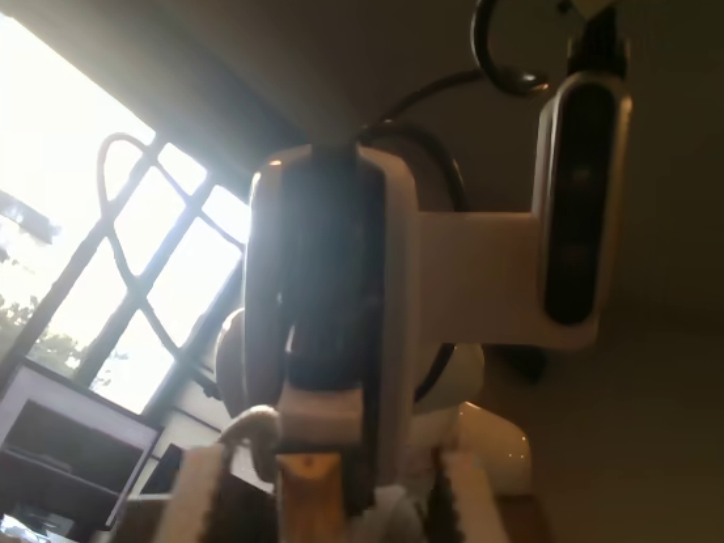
<question>How far does the surface at (33,80) lie from the point of view of this shot, in cm?</question>
<answer>Close to 283 cm.</answer>
<question>How far does the surface at (488,149) lie from the point of view of this shot, in cm?</question>
<answer>Close to 222 cm.</answer>
<question>How far does the surface at (21,440) lie from the point of view of this shot, in cm?</question>
<answer>Close to 200 cm.</answer>
<question>How far does the surface at (495,132) lie from the point of view of this shot, in cm?</question>
<answer>Close to 215 cm.</answer>
<question>How far does the surface at (109,482) lie from the point of view of this shot, in cm?</question>
<answer>Close to 223 cm.</answer>
<question>How far does the surface at (8,130) lie from the point of view of this shot, in cm?</question>
<answer>Close to 282 cm.</answer>
